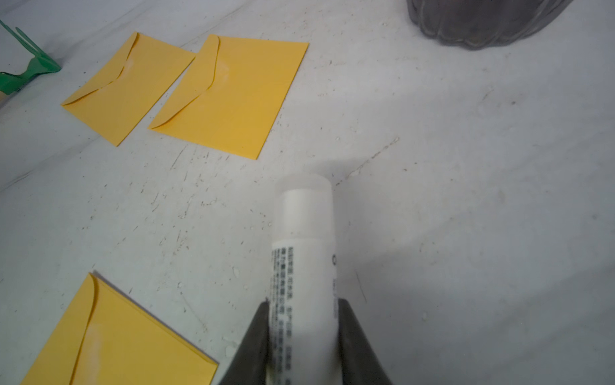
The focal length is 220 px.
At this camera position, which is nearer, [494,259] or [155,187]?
[494,259]

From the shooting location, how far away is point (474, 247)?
11.5 centimetres

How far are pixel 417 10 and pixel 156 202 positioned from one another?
23.3 centimetres

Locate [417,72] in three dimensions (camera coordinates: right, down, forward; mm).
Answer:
(78, -80, 160)

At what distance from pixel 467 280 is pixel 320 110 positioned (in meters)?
0.128

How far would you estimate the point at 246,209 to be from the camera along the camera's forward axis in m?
0.146

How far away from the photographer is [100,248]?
15.6 cm

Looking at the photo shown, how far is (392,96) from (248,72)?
0.122 metres

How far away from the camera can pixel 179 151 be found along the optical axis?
0.175 m

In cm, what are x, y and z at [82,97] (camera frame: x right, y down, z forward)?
(-23.7, -9.3, 22.7)

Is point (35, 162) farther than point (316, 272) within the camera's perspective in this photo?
Yes

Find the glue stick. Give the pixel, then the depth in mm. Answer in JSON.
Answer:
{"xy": [302, 253], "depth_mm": 80}

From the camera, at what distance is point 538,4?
4.99 inches

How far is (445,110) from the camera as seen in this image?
145 millimetres

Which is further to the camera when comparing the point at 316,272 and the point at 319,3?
the point at 319,3

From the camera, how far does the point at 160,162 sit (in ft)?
0.572

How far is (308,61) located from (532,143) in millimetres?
156

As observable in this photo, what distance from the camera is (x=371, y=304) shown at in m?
0.114
